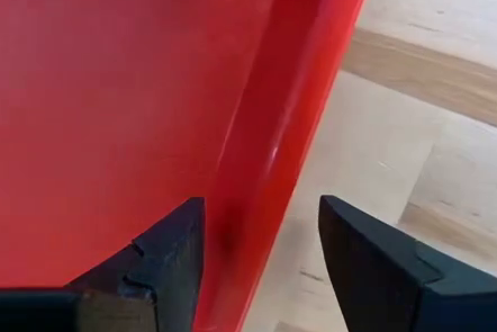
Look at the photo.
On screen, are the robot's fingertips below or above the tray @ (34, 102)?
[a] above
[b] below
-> [b] below
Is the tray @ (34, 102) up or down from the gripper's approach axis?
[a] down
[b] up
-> [b] up
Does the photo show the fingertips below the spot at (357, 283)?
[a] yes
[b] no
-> [b] no
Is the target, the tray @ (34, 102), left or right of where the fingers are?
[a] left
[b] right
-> [a] left
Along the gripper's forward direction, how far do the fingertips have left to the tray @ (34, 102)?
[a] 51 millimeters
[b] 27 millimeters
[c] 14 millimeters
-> [b] 27 millimeters
